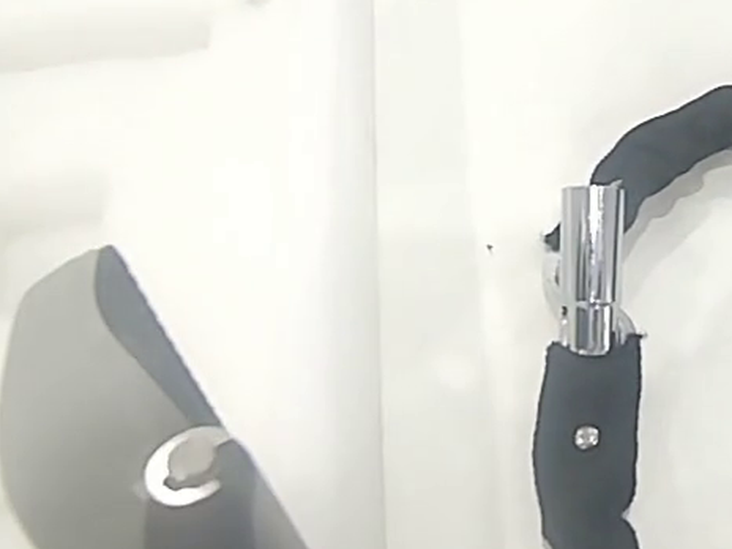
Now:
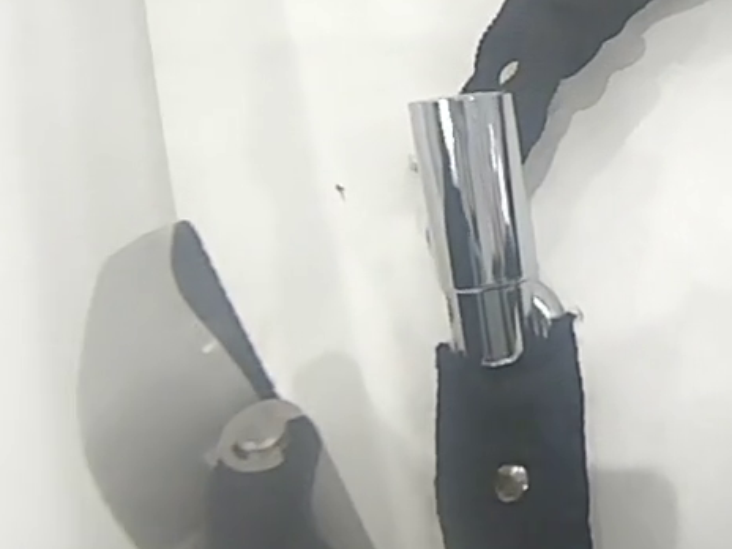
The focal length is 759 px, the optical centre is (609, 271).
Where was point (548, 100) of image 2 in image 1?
[637, 207]
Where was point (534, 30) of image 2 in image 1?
[634, 162]
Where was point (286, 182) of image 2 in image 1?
[453, 237]
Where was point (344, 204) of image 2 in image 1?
[491, 256]
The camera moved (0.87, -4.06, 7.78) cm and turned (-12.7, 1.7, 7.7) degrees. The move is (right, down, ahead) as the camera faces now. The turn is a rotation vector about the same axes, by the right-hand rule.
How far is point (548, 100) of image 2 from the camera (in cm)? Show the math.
In image 1: (637, 207)
Lens distortion: small
Without the rotation = (637, 207) rotated by (12.7, -1.7, -7.7) degrees = (594, 30)
Disparity in y = 30 - 100 = -70 px
Pixels from centre = 30 - 271 = -241 px
Depth = (focal length · move down - pixels from centre · move ahead) / disparity = (759 · (-4.06) - (-241) · 7.78) / (-70) = (-3081.54 - (-1874.98)) / (-70) = -1206.56 / (-70) = 17.2 cm
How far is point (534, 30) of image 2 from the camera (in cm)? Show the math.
In image 1: (634, 162)
Lens distortion: small
Without the rotation = (634, 162) rotated by (12.7, -1.7, -7.7) degrees = (585, -19)
Disparity in x = 585 - 534 = 51 px
Pixels from centre = 585 - 609 = -24 px
Depth = (focal length · move right - pixels from centre · move ahead) / disparity = (759 · 0.87 - (-24) · 7.78) / 51 = (660.33 - (-186.72)) / 51 = 847.05 / 51 = 16.6 cm
